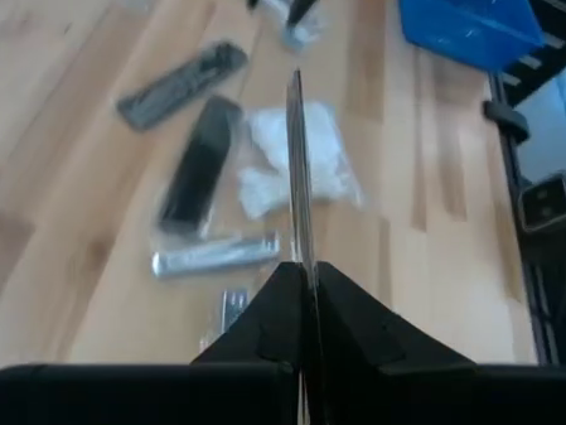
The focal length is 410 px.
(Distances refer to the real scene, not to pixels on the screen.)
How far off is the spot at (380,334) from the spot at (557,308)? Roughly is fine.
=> roughly 354 mm
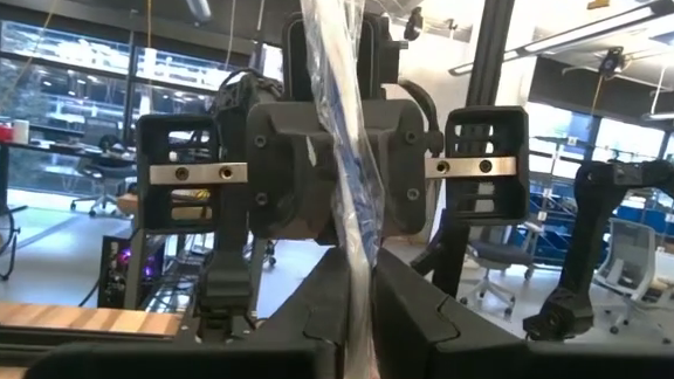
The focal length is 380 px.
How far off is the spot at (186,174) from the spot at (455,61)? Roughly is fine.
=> roughly 4951 mm
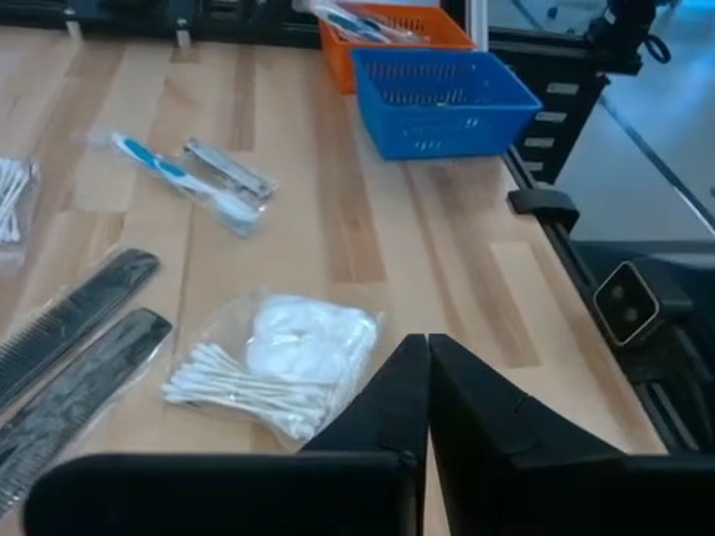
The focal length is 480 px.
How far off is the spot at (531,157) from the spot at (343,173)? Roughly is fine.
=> roughly 422 mm
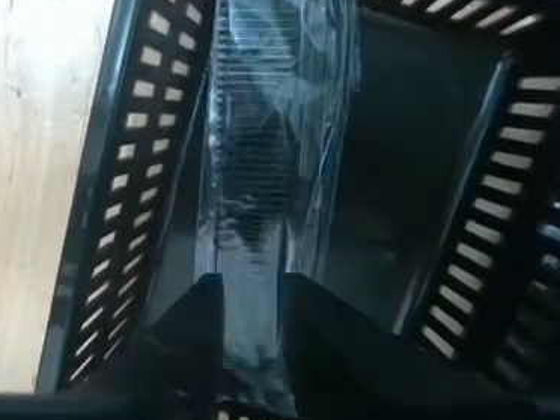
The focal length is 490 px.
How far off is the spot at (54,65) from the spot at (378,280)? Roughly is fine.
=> roughly 119 mm
